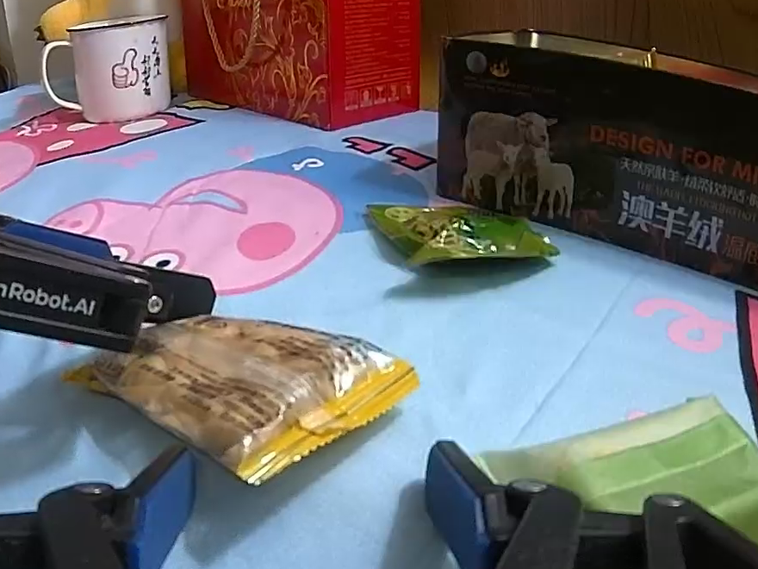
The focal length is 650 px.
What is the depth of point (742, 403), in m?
0.173
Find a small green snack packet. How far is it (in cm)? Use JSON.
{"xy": [455, 233], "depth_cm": 25.0}
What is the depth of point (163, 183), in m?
0.374
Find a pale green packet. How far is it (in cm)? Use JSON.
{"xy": [668, 478], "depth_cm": 12.8}
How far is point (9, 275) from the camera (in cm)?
14.2
